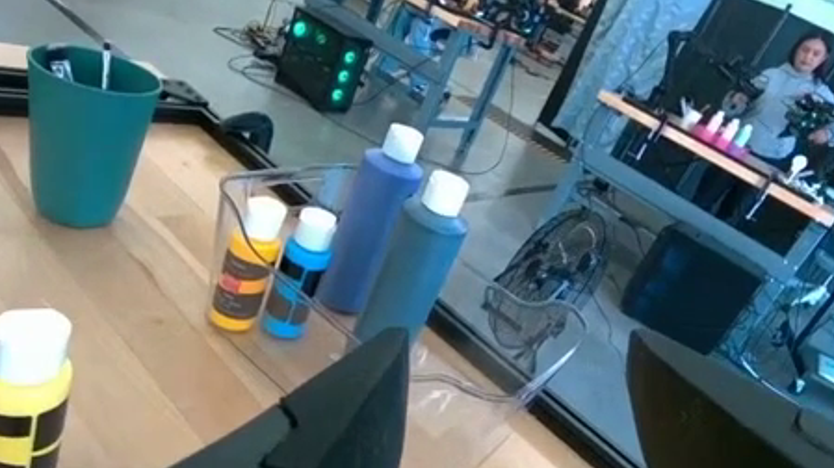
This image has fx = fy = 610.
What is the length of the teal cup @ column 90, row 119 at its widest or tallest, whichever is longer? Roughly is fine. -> Roughly 5in at its longest.
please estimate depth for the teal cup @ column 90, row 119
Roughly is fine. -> 17in from the camera.
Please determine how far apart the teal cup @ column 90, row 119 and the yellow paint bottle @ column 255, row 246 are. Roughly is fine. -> About 6in apart.
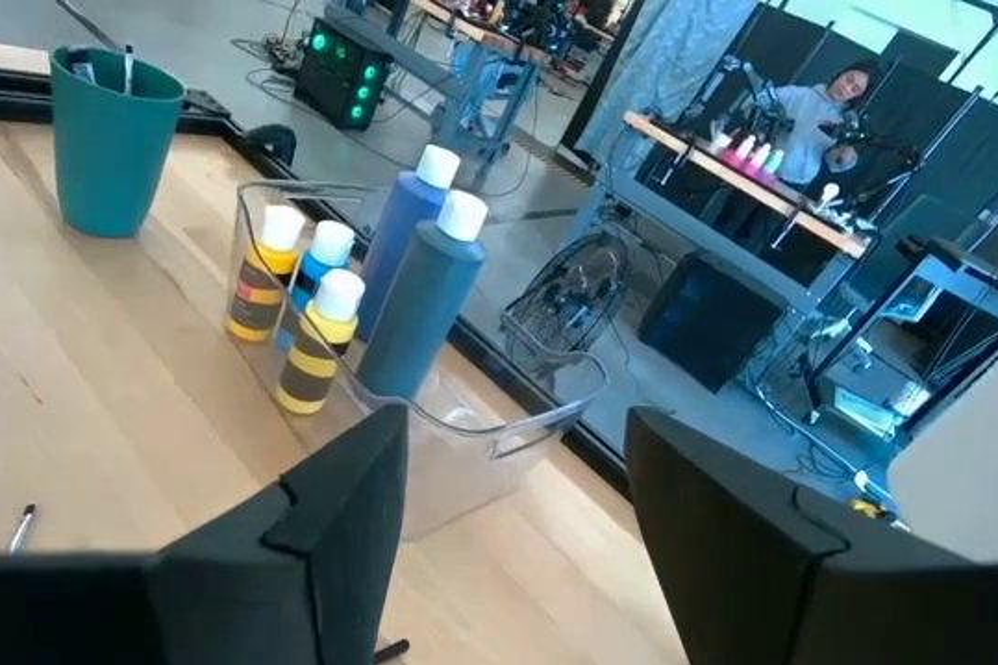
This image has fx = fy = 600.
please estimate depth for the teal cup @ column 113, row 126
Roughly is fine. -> 16in from the camera.
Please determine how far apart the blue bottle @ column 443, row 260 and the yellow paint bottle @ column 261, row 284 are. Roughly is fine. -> About 5in apart.
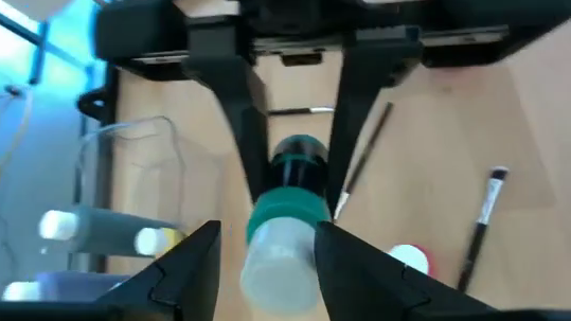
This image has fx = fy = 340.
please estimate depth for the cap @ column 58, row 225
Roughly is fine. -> 13in from the camera.
